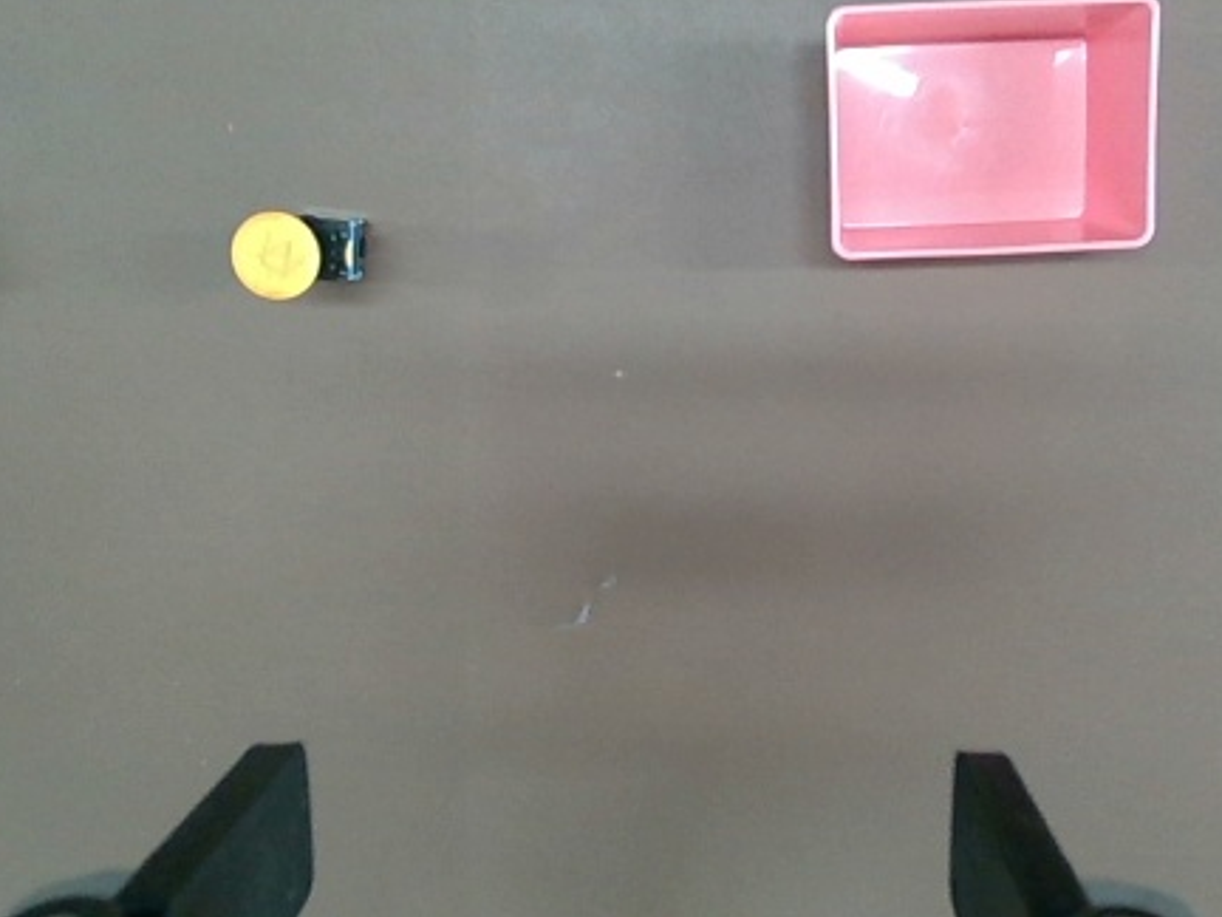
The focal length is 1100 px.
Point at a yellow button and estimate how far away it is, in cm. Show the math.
Location: (275, 256)
Edges: (233, 256), (321, 256)
Apparent span = 321 - 233 = 88 px
True span ≈ 3.9 cm
Depth = focal length * true span / apparent span = 1100 * 3.9 / 88 = 48.8 cm
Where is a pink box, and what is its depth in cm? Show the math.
Location: (994, 120)
Edges: (831, 133), (1156, 121)
Apparent span = sqrt((1156 - 831)^2 + (133 - 121)^2) = 325 px
True span ≈ 15.1 cm
Depth = focal length * true span / apparent span = 1100 * 15.1 / 325 = 51.1 cm
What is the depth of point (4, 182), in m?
0.55
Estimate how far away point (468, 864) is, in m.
0.62
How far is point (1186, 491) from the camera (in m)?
0.58
